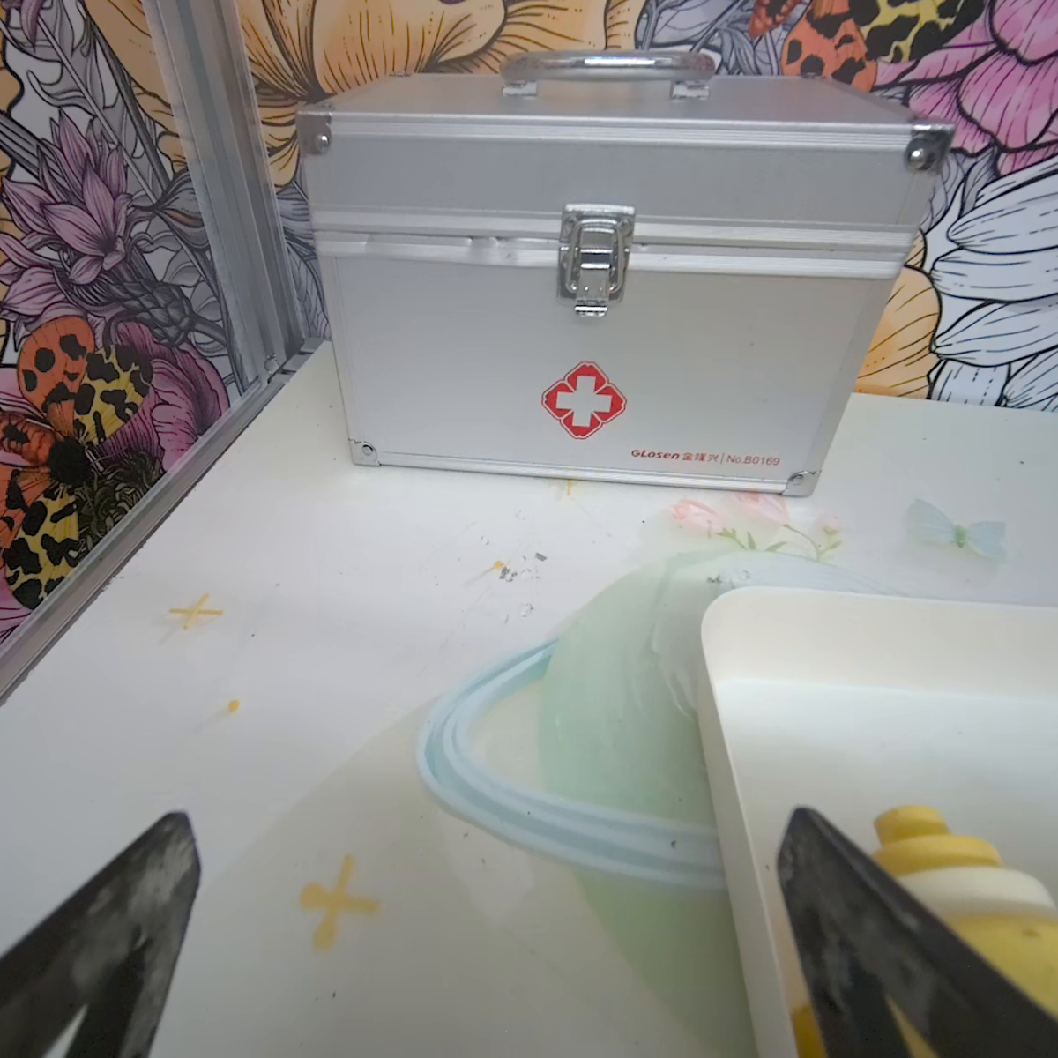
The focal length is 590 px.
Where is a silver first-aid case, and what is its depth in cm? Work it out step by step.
Pixel: (616, 240)
Edges: (316, 243), (892, 284)
Span in the image = sqrt((892 - 316)**2 + (284 - 243)**2) = 577 px
Real span ~ 24.4 cm
Depth = focal length * real span / span in the image = 590 * 24.4 / 577 = 24.9 cm
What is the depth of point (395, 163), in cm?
24.0
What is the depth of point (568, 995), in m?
0.160
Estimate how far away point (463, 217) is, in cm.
24.8
